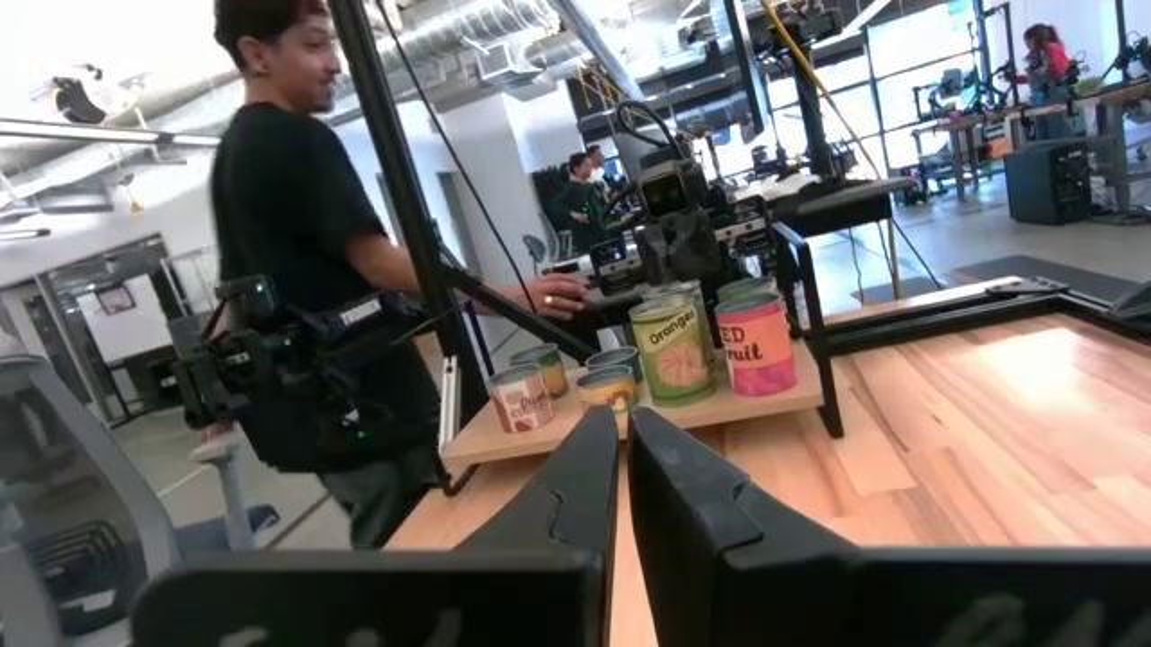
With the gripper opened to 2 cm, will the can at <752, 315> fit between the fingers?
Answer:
no
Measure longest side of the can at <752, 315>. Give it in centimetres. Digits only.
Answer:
9.3
